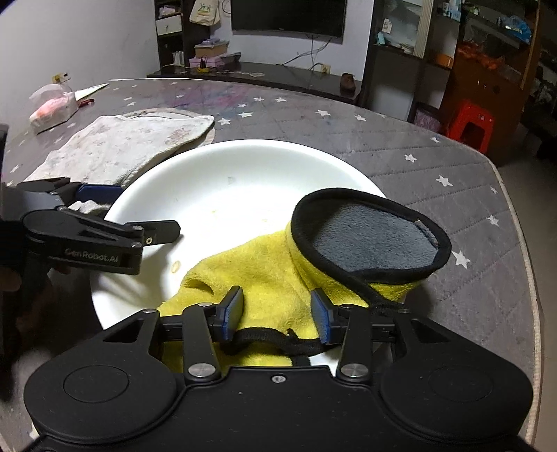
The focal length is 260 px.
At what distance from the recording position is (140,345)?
0.063 meters

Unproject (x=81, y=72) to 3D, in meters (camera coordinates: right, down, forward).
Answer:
(-1.633, -1.319, 1.379)

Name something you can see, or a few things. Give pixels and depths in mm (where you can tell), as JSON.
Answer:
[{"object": "stained white towel", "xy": [122, 146], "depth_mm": 338}, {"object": "plastic bag", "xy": [52, 111]}, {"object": "yellow cloth", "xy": [272, 264], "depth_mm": 155}, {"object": "red stool", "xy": [470, 125], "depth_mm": 1415}, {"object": "white bowl", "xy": [226, 174], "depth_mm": 253}]

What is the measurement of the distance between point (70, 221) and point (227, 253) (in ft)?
0.360

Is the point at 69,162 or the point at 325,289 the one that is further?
the point at 69,162

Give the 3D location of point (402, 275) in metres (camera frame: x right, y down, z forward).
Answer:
(0.061, 0.022, 0.117)

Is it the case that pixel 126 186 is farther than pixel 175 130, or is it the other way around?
pixel 175 130

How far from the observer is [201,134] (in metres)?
0.344

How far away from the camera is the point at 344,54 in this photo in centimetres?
178.4

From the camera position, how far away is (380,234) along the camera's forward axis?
14.0 centimetres

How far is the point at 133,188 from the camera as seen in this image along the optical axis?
0.660 feet

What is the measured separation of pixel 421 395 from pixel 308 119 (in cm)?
41.1

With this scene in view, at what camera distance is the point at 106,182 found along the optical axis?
0.908 feet

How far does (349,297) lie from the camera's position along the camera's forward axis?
4.89 inches

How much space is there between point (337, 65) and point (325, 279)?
233.8 centimetres

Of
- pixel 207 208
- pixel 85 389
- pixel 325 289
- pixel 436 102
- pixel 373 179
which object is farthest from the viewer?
pixel 436 102

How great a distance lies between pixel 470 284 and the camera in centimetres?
19.4

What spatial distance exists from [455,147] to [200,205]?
1.469 feet
